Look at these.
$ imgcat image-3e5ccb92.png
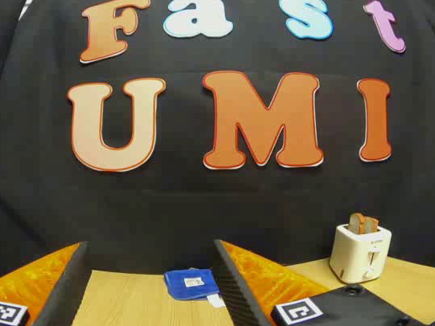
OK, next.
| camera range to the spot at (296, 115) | 721 millimeters |
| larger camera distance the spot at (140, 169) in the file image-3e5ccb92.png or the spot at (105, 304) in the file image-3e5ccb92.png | the spot at (140, 169) in the file image-3e5ccb92.png |
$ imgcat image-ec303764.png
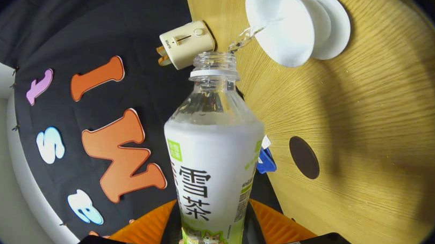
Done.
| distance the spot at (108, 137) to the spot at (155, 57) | 416 millimeters |
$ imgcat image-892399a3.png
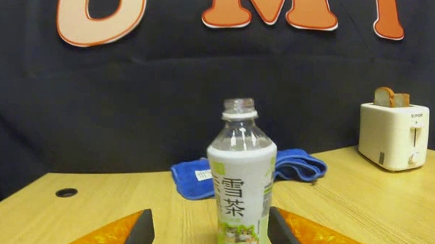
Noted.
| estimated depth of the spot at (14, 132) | 481 millimeters |
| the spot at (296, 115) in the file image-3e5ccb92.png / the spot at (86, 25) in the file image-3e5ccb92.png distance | 864 millimeters |
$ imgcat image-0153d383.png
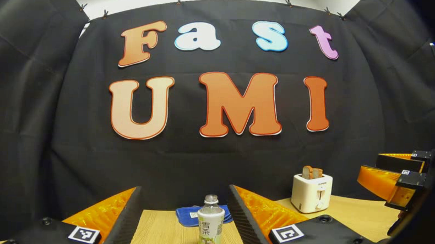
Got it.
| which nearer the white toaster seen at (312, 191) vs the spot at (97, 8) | the white toaster seen at (312, 191) |
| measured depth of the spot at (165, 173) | 665 millimeters |
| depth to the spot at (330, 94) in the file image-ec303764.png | 170 millimeters |
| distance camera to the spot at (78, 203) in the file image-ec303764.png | 603 millimeters |
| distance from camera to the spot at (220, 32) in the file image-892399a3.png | 494 millimeters |
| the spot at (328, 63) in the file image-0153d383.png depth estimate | 843 millimeters |
